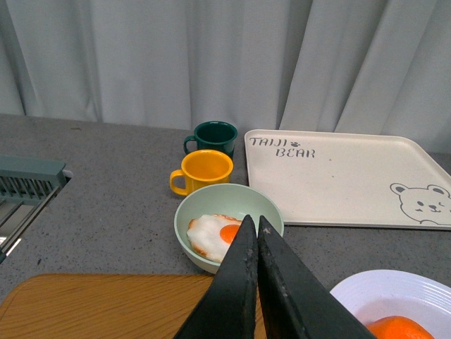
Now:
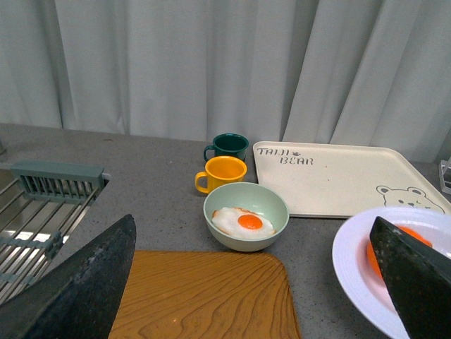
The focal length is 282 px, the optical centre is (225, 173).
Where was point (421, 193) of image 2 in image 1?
[444, 193]
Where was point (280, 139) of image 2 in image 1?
[277, 126]
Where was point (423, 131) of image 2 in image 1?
[445, 117]
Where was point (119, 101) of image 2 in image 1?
[87, 83]
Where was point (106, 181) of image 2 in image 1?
[68, 179]
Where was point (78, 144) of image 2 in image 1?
[40, 134]
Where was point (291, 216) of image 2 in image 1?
[287, 224]
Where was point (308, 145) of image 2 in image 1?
[309, 134]
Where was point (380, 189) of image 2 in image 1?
[395, 188]
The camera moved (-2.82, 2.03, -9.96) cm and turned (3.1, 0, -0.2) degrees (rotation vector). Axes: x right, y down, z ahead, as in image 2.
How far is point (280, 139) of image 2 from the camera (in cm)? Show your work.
Match in image 1: (277, 126)
Lens distortion: small
Corrected for the turn = (277, 126) rotated by (-3.1, 0, 0.2) degrees = (277, 142)
Shift in x = 277 - 280 = -3 px, too small to triangulate
Depth by eye ~ 73.2 cm
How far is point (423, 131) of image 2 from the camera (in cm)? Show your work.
Match in image 1: (445, 117)
Lens distortion: small
Corrected for the turn = (445, 117) rotated by (-3.1, 0, 0.2) degrees = (443, 133)
Shift in x = 443 - 423 = 20 px
Pixels from centre = 443 - 225 = 218 px
Depth = (focal length * move right - pixels from centre * move ahead) / shift = (282 * (-2.82) - 218 * (-9.96)) / 20 = (-795.24 - (-2171.28)) / 20 = 1376.04 / 20 = 68.8 cm
